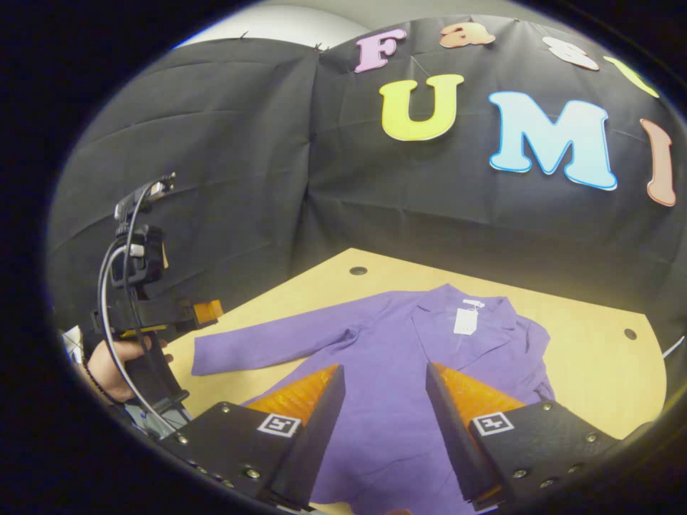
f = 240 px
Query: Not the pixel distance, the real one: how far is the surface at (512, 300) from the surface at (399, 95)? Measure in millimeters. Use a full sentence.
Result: The vector from the surface at (512, 300) to the surface at (399, 95) has a length of 811 millimeters.
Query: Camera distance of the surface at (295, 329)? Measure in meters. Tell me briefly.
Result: The depth of the surface at (295, 329) is 0.416 meters.
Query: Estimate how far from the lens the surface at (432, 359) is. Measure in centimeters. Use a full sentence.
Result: The camera sees the surface at (432, 359) at a depth of 32.2 centimeters.
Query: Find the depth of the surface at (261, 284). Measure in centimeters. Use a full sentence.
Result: In this image, the depth of the surface at (261, 284) is roughly 107.5 centimeters.
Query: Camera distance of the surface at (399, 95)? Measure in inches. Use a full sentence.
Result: Along the camera's viewing axis, the surface at (399, 95) is 23.1 inches out.
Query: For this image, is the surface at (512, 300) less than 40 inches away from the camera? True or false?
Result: True.
